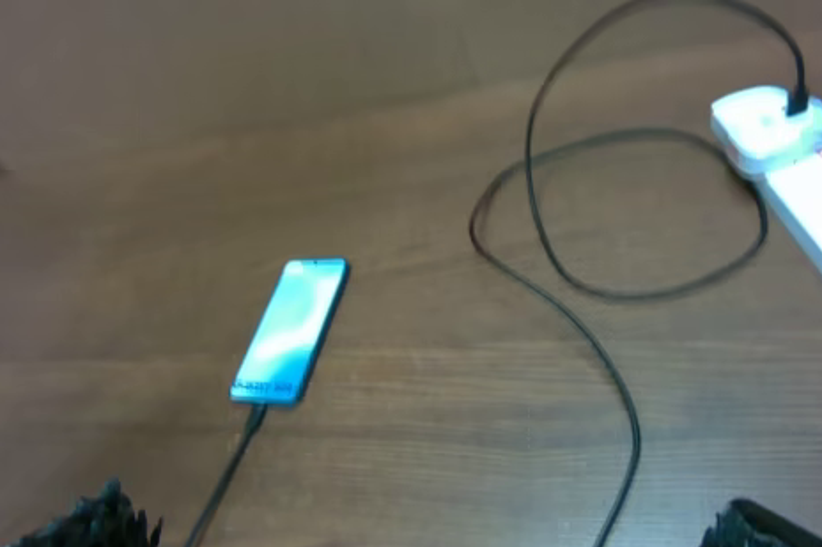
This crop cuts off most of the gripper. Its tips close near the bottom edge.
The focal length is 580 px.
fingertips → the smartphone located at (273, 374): 17.6 inches
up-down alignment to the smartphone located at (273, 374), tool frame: 7.5 inches down
